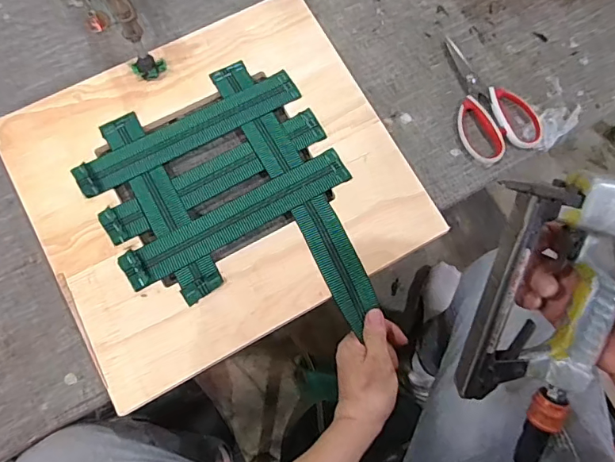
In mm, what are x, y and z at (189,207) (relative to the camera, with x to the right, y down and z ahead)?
(-143, -28, 569)

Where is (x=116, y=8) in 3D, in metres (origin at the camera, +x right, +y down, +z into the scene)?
(-0.216, -0.251, 0.539)

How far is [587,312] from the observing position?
1.132ft

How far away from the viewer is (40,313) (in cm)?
53.5

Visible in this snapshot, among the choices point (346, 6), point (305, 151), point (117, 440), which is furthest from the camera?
point (346, 6)

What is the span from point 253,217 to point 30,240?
263 mm

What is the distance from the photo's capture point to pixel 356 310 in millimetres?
528

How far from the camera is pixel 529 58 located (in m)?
0.632

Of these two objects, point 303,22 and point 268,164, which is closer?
point 268,164

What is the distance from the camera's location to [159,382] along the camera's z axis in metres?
0.495

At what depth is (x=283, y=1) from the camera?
0.648 metres

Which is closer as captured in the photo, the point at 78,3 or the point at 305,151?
the point at 305,151

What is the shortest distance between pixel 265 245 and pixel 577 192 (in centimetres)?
33.3

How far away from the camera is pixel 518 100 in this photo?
60.3 centimetres

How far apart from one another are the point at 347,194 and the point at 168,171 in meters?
0.222

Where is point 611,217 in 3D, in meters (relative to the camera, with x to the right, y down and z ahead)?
(0.205, -0.009, 0.311)

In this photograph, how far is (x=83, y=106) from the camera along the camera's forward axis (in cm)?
60.4

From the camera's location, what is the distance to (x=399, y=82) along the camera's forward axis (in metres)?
0.626

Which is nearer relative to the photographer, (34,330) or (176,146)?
(34,330)

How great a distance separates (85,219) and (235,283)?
19.5 cm

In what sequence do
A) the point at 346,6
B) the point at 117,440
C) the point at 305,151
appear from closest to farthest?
the point at 117,440 < the point at 305,151 < the point at 346,6

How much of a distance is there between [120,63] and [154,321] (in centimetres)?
35.3

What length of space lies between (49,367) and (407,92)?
543 millimetres
